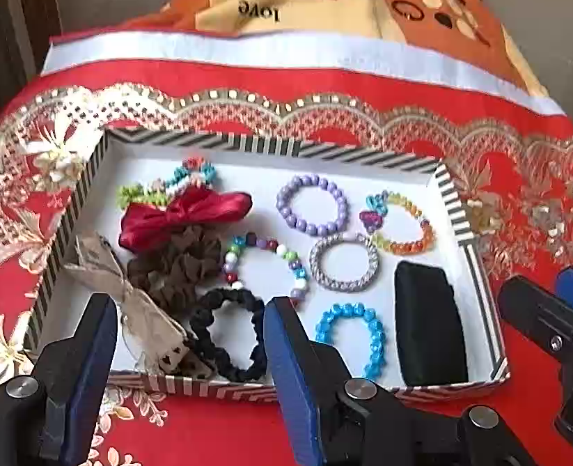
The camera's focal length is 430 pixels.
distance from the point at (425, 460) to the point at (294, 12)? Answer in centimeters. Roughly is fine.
about 51cm
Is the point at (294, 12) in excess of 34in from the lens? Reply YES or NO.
NO
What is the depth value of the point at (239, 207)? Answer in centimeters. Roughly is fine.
about 33cm
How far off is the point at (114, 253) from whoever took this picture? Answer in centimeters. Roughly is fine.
about 30cm
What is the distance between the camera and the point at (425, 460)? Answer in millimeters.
about 75mm
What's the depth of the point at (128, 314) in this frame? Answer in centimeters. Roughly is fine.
about 26cm
